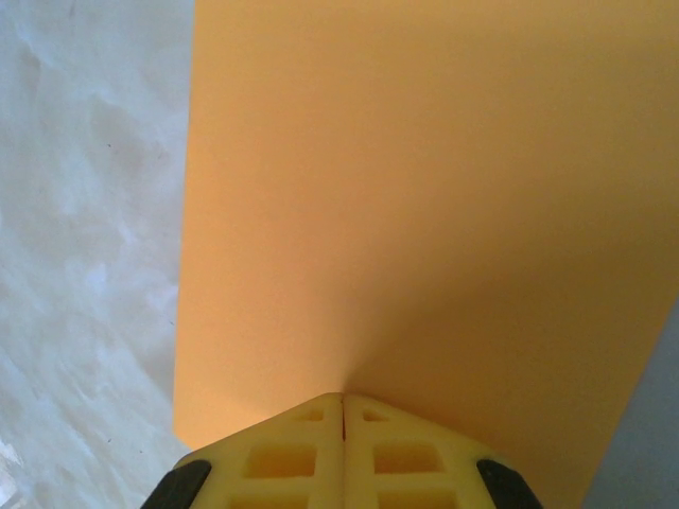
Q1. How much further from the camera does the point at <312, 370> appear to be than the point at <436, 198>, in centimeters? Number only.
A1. 2.1

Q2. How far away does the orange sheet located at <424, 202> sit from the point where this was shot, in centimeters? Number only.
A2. 7.6

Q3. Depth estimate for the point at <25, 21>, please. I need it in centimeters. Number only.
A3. 11.8

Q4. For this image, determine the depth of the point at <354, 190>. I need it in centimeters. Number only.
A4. 8.2

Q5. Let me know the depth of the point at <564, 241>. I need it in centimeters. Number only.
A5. 6.7

